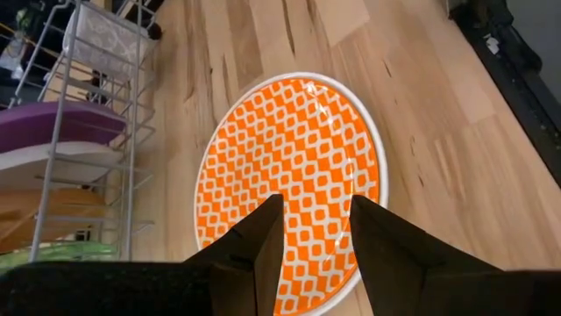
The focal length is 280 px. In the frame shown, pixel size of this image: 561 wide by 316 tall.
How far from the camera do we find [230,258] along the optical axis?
2.39 inches

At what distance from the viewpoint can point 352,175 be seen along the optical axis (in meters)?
0.220

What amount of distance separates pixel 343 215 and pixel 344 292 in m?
0.055

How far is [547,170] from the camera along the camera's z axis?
17.0cm

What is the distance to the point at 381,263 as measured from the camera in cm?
7.5

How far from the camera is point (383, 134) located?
23.8cm

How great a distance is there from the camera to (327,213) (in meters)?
0.232

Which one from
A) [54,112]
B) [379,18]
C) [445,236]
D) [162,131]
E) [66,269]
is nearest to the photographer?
[66,269]

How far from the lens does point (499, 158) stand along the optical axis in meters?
0.186

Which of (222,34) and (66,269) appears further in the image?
(222,34)

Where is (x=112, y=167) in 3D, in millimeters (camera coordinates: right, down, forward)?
(-254, 10, 420)

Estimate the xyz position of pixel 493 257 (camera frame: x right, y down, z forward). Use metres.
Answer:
(0.133, 0.061, 0.177)

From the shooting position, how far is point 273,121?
294mm

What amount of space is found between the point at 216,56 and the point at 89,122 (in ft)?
0.659

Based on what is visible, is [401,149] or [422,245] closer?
[422,245]

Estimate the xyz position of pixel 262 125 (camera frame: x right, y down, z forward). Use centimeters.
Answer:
(-2.2, -3.8, 30.3)

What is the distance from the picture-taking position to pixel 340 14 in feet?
0.963

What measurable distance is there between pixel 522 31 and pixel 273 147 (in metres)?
0.213

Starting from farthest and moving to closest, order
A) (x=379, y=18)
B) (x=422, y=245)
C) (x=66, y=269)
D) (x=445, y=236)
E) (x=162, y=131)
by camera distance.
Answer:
1. (x=162, y=131)
2. (x=379, y=18)
3. (x=445, y=236)
4. (x=422, y=245)
5. (x=66, y=269)

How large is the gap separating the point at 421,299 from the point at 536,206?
168mm

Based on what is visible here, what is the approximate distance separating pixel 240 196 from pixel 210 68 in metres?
0.227

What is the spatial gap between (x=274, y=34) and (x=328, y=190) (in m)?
0.220

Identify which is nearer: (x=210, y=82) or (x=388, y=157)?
(x=388, y=157)
